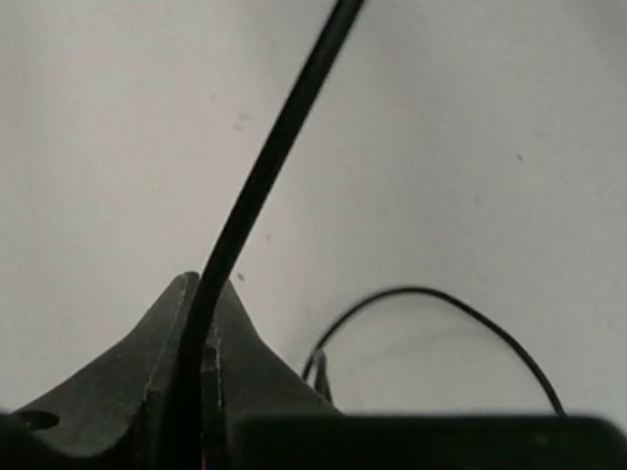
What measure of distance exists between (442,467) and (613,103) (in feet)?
1.280

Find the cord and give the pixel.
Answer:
(325, 71)

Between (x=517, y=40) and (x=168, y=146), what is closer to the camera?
(x=168, y=146)

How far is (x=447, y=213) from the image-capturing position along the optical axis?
348 mm

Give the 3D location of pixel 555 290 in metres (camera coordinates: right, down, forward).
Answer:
(0.110, 0.025, 0.338)

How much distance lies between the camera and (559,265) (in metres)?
0.343

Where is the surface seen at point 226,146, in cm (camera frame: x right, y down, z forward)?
(-4.4, -4.4, 34.8)

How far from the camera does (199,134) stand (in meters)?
0.349

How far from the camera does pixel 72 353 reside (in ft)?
0.974

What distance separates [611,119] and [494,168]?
0.073 m

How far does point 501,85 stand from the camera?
15.05 inches

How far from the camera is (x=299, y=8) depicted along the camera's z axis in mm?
389

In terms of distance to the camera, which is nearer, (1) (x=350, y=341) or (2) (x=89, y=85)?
(1) (x=350, y=341)

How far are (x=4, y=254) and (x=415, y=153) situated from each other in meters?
0.204

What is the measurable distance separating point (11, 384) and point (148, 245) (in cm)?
8.5

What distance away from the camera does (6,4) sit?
36.8cm

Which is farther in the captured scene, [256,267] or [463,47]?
[463,47]

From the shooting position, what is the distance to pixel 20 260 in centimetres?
31.1
